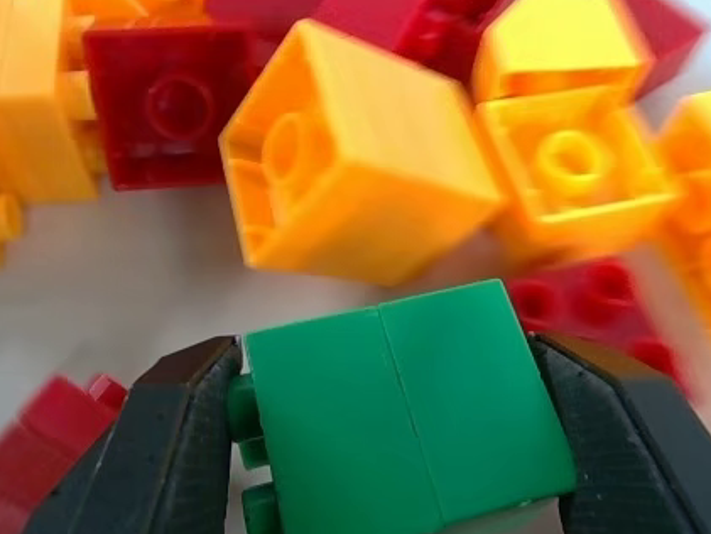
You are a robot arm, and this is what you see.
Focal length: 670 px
farther from camera (pixel 578,487 vs pixel 389,87)	Pixel 389,87
camera-to-pixel 108,191 distance	14.5cm
distance between pixel 578,487 and pixel 389,87	7.1cm
pixel 412,438-to-pixel 706,222 depth gap	4.9cm
camera-to-pixel 548,264 distance	13.7cm
